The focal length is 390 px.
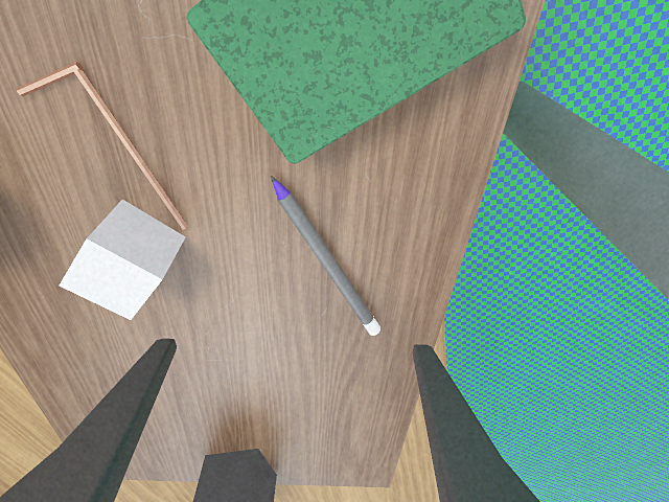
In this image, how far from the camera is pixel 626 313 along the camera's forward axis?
3.651 ft

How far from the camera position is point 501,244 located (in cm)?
97.3

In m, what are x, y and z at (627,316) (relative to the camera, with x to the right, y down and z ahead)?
(0.836, 0.186, 1.120)

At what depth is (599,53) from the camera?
72.1 cm

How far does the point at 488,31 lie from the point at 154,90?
13.5cm

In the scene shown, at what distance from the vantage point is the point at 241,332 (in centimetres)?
25.8

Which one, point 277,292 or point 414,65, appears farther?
point 277,292

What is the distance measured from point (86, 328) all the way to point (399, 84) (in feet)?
0.801

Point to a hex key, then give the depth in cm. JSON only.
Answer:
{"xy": [110, 118], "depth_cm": 17.3}

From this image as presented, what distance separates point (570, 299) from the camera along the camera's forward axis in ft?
3.551

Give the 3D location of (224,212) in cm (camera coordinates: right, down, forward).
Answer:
(-5.7, -2.0, 20.4)

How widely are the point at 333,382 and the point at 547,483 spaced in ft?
6.418

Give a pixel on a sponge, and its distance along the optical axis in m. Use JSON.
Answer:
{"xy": [342, 56], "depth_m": 0.138}

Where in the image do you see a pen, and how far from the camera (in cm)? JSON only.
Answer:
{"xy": [324, 255], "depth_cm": 21.1}

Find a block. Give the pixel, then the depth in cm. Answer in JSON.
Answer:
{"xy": [236, 478], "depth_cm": 32.9}

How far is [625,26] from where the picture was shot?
69.5 centimetres

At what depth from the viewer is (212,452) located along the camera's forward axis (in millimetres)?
350

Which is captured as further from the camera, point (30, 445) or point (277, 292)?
point (30, 445)

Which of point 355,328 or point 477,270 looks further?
point 477,270

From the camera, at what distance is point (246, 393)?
0.977ft

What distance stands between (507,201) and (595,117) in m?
0.229

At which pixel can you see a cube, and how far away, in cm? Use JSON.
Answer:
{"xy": [123, 260], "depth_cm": 17.8}
